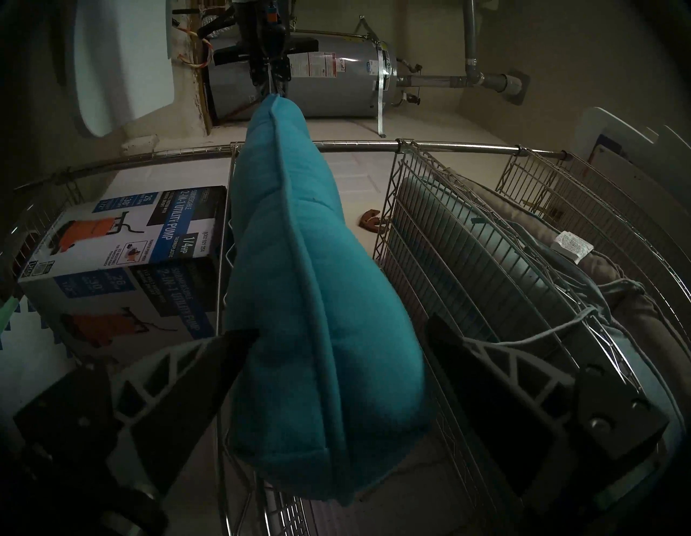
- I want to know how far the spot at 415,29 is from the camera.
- 209cm
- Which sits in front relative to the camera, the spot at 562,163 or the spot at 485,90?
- The spot at 562,163
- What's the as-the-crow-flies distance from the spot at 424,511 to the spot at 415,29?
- 319cm
